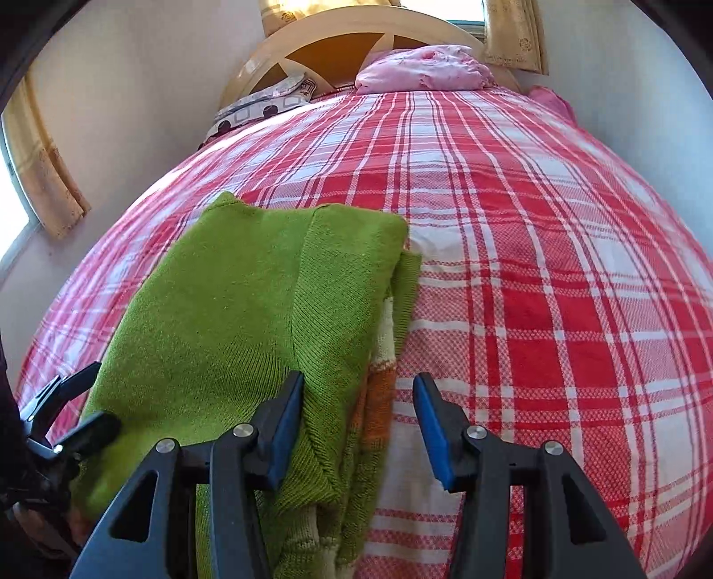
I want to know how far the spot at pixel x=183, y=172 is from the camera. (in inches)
I'd say 28.3 inches.
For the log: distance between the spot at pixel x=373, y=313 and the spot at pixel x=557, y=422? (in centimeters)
Roughly 11.2 centimeters in a straight line.
